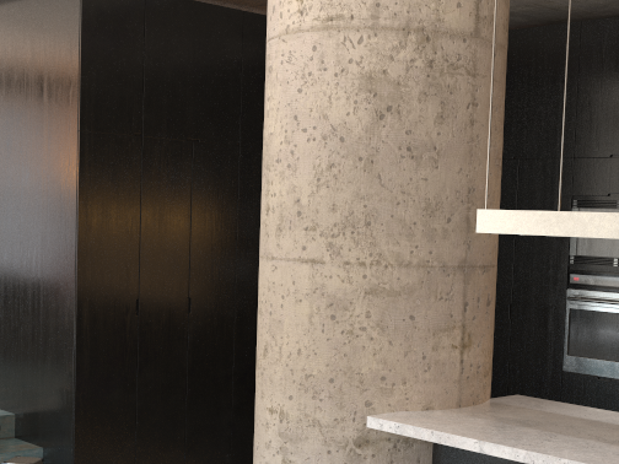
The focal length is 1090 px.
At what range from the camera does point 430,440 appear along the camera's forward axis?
407cm

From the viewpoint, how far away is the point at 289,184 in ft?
15.2

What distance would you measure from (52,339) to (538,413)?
3123mm

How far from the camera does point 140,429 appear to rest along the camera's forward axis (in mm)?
6542

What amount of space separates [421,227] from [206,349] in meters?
2.76

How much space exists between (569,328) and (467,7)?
2969 millimetres

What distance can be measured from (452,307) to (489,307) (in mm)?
285

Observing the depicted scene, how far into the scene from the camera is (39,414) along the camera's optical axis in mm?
6523

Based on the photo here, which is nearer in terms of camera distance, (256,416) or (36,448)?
(256,416)

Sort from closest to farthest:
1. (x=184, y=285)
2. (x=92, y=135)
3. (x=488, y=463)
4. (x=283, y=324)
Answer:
(x=488, y=463)
(x=283, y=324)
(x=92, y=135)
(x=184, y=285)

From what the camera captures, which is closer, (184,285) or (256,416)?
(256,416)

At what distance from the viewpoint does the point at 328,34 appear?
450cm

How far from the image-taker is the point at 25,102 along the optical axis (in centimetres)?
667

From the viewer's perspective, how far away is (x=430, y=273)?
4.47 metres

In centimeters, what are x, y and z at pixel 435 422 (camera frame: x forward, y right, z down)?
(422, 49, 75)

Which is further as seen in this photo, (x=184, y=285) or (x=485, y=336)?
(x=184, y=285)

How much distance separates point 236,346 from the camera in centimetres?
702

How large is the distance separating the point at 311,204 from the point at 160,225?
225 centimetres

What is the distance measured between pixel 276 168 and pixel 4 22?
2949mm

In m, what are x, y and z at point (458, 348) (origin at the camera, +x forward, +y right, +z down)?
(4.56, 0.63, 0.49)

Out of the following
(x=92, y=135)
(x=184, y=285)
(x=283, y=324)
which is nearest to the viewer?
(x=283, y=324)

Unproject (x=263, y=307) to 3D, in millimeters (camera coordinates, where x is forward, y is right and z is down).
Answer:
(4796, -203, 334)

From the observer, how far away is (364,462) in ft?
14.6
